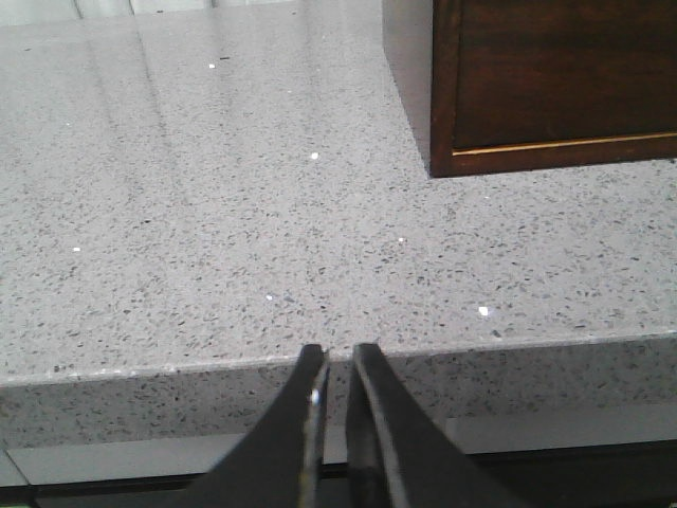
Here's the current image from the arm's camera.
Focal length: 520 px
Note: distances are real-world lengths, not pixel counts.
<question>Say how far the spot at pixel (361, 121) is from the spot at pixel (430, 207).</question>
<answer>4.7 inches</answer>
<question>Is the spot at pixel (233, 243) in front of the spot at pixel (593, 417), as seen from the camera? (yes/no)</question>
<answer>no</answer>
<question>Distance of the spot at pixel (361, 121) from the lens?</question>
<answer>13.9 inches</answer>
